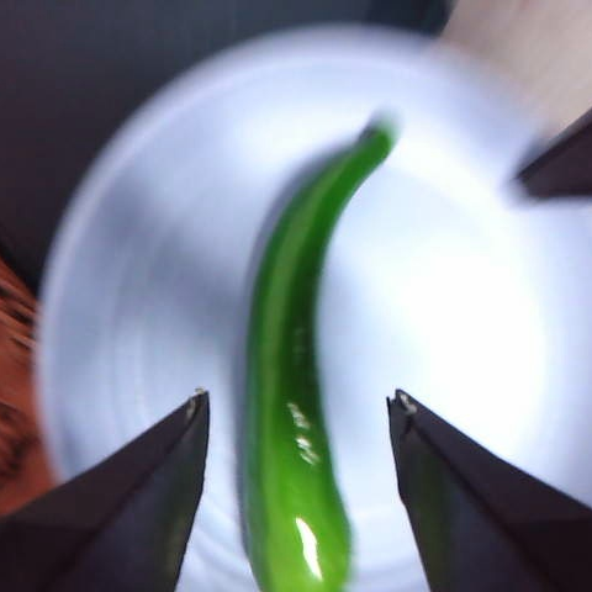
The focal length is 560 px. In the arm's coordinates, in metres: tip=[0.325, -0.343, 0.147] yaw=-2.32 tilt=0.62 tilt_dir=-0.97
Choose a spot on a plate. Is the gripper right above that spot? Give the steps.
Plate: pixel (465, 310)
Spot straight below the gripper: (261, 421)
Offset right in the image ≈ 0.095 m
Offset up in the image ≈ 0.051 m
Image right, in the arm's axes = (cos(yaw), sin(yaw)) = (cos(-2.32), sin(-2.32)) = (-0.681, -0.732)
Image up, in the arm's axes = (-sin(yaw), cos(yaw)) = (0.732, -0.681)
Move = offset right × image right + offset up × image up = 0.095 × (-0.681, -0.732) + 0.051 × (0.732, -0.681) = (-0.027, -0.104) m
Goal = tip + move = (0.325, -0.343) + (-0.027, -0.104) = (0.298, -0.447) m
Length of the move = √((-0.027)² + (-0.104)²) = 0.107 m
Lined up (within 0.02 m)? 0.107 ≥ 0.02, so no
